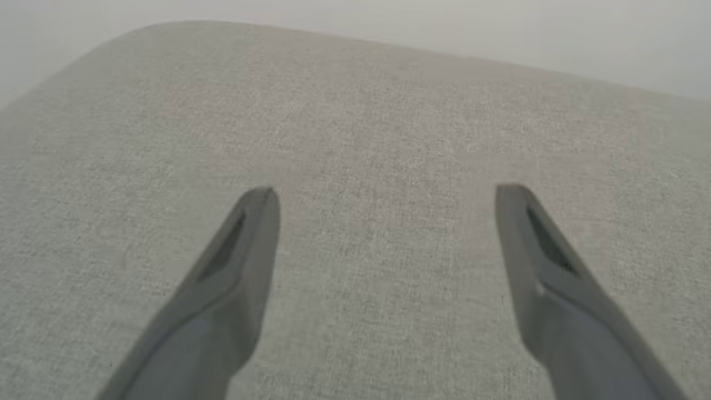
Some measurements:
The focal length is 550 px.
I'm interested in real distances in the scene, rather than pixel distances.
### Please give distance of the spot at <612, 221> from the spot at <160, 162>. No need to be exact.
24 centimeters.

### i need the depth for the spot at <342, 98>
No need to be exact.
36 centimeters.

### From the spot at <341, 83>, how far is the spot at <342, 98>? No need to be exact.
2 centimeters.

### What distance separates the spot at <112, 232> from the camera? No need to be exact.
28 centimeters.

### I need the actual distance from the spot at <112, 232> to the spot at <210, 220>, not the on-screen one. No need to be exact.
5 centimeters.

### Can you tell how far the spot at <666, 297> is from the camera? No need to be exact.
24 centimeters.

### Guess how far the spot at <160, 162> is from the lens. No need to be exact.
31 centimeters.

